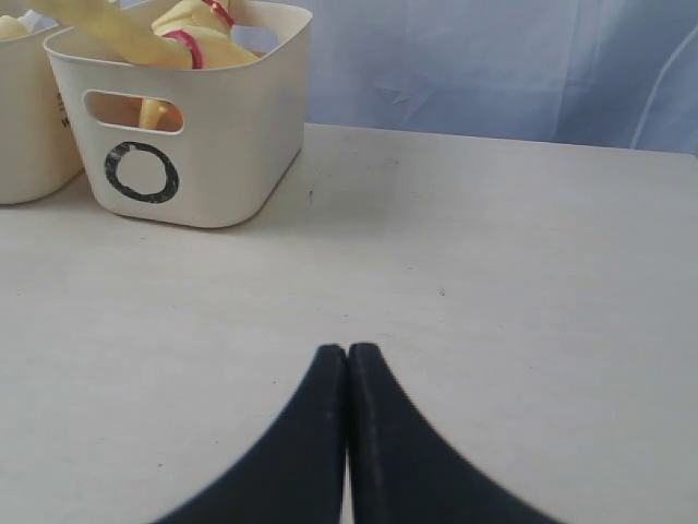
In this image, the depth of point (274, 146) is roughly 49.9 cm.
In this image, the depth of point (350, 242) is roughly 47.1 cm.
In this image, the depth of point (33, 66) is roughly 44.2 cm.
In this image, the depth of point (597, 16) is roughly 67.6 cm.
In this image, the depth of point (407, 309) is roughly 40.1 cm.
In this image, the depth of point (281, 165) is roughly 54.8 cm.
